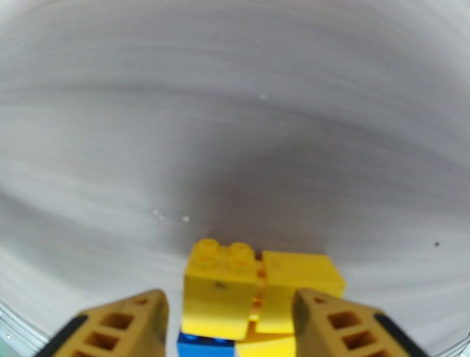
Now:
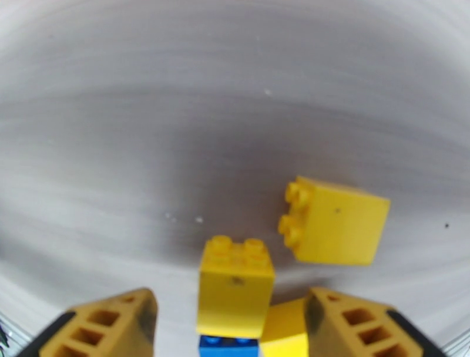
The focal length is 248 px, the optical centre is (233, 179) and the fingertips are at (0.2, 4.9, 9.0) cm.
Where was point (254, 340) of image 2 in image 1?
[231, 341]
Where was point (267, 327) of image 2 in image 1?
[247, 331]
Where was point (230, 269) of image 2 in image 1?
[214, 274]
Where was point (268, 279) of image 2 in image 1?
[250, 286]
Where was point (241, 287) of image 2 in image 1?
[224, 291]
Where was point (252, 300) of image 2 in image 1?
[234, 304]
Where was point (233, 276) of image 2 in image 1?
[217, 281]
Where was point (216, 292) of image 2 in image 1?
[200, 295]
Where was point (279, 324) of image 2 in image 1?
[259, 328]
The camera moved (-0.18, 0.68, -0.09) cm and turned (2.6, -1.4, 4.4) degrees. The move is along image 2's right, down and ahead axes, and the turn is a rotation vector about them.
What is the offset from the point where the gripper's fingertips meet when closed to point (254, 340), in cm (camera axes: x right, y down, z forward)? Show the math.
Same point in image 1: (231, 341)
Lens distortion: small
Without the rotation = (231, 341) rotated by (-2.6, 1.4, -4.4) degrees = (250, 357)
Shift in y = 357 - 340 = 17 px
Pixels from centre = 357 - 179 = 178 px
Depth = (focal length × move down - pixels from centre × move ahead) / shift = (248 × 0.68 - 178 × (-0.09)) / 17 = (168.64 - (-16.02)) / 17 = 184.66 / 17 = 10.9 cm
Right of the camera ≈ 1.1 cm
Down from the camera ≈ 8.5 cm
Offset = (right, down, depth) - fingertips = (1.1, 8.5, 10.9) - (0.2, 4.9, 9.0) = (0.9, 3.6, 1.9) cm
Between the fingers? no
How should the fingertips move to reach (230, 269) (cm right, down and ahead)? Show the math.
Same point in image 1: (214, 274)
Lens distortion: small, but the parallax is too slight for a reliable depth
Depth ≈ 9.6 cm
Right of the camera = (x - centre x) × depth / focal length = (230 - 233) × 9.6 / 248 = -0.1 cm
Down from the camera = (y - centre y) × depth / focal length = (269 - 179) × 9.6 / 248 = 3.5 cm
Offset = (right, down, depth) - fingertips = (-0.1, 3.5, 9.6) - (0.2, 4.9, 9.0) = (-0.3, -1.4, 0.6) cm
Between the fingers? maybe
